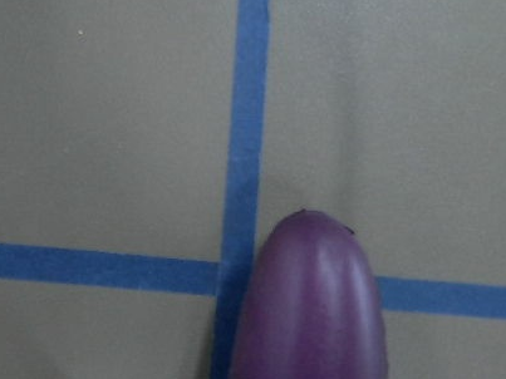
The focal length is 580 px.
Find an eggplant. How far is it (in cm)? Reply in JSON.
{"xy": [309, 368], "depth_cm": 14.1}
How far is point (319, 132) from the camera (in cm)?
17.6
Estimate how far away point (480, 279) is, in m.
0.178
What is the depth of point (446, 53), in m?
0.181
